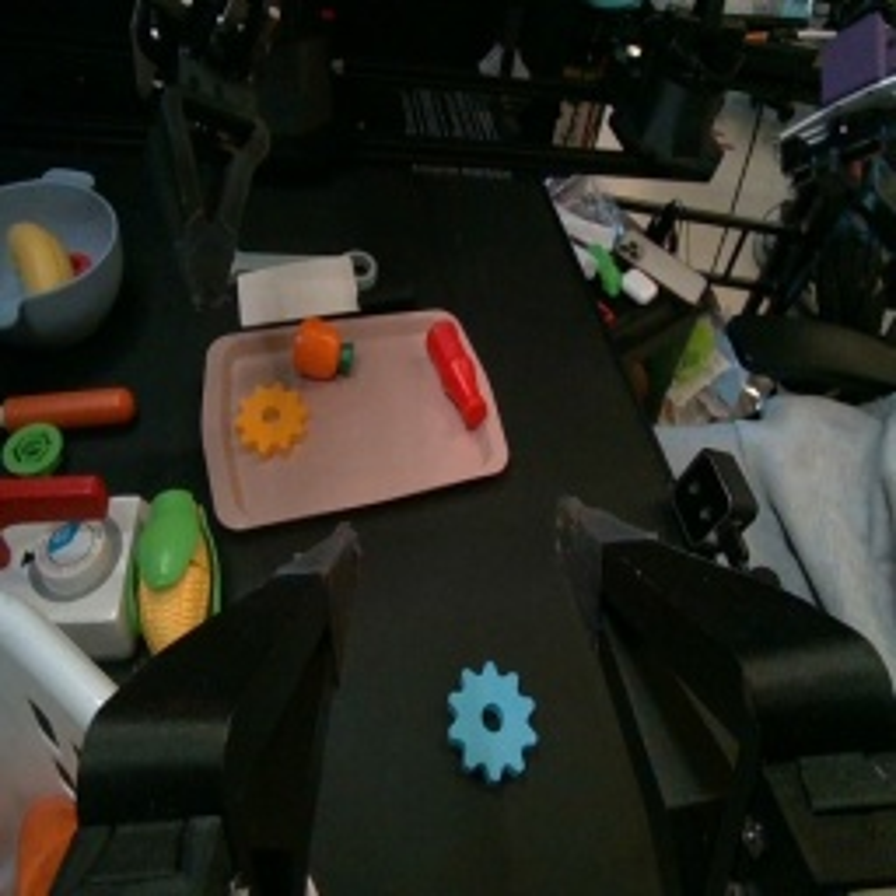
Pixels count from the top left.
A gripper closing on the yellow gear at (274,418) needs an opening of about 0.053 metres.
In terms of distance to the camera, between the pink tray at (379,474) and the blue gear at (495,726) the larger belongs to the pink tray.
